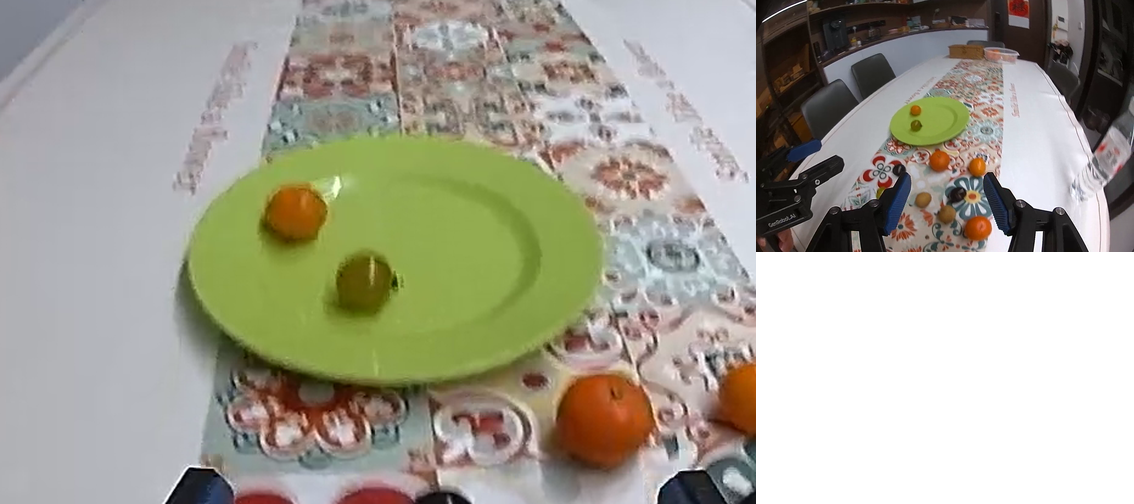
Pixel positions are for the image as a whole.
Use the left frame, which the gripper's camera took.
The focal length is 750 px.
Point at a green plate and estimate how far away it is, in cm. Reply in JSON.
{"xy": [479, 314], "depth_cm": 36.8}
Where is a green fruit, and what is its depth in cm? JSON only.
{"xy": [364, 281], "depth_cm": 36.1}
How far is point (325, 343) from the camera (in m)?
0.339
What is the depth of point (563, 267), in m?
0.384
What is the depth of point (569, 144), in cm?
52.7
